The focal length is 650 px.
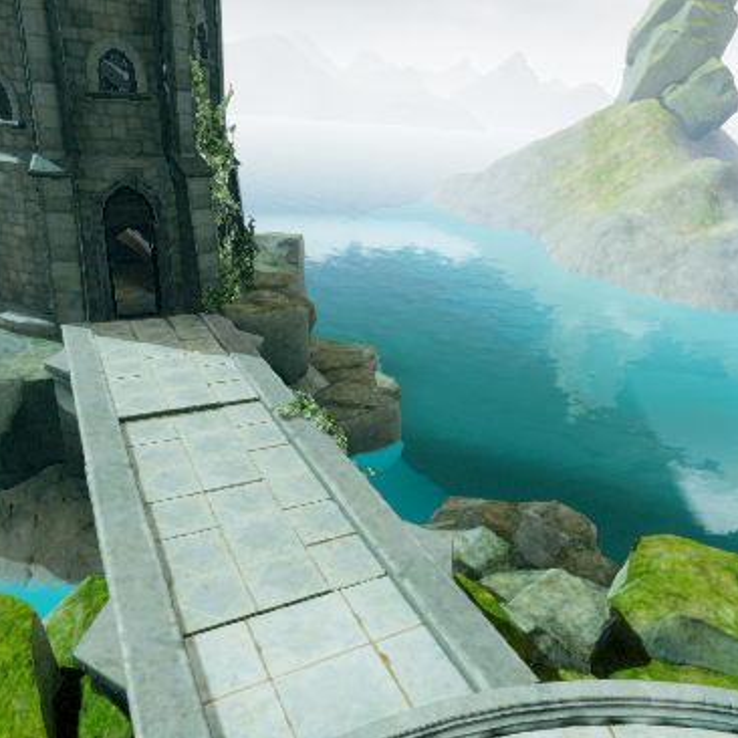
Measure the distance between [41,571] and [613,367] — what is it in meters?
32.5

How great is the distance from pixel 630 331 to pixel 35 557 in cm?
3635

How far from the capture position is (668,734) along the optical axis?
6744mm

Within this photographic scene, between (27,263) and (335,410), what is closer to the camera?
(27,263)

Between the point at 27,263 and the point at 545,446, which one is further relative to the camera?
the point at 545,446

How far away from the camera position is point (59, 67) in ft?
52.1

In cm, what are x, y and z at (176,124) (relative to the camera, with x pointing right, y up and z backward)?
(-502, 641, -1747)

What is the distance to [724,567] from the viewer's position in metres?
12.4

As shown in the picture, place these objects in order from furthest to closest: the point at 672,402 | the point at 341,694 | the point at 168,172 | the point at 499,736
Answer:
the point at 672,402
the point at 168,172
the point at 341,694
the point at 499,736

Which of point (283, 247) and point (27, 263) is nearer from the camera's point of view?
point (27, 263)

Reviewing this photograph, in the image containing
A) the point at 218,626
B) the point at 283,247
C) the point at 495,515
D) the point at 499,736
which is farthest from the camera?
the point at 283,247

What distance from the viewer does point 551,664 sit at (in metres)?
10.0

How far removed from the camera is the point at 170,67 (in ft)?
55.6

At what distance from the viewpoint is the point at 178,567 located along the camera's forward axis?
9118 mm

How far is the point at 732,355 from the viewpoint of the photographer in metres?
37.6

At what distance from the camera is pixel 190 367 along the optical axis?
15.4 metres

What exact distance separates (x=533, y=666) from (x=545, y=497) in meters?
22.9

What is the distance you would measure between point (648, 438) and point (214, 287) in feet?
85.7

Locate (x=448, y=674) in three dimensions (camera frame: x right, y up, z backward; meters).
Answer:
(0.96, -3.64, -7.53)

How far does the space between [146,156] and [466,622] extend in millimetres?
14756

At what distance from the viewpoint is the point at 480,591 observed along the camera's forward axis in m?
10.4

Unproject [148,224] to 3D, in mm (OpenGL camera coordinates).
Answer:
(-5978, 3899, -18092)

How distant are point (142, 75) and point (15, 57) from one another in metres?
2.83
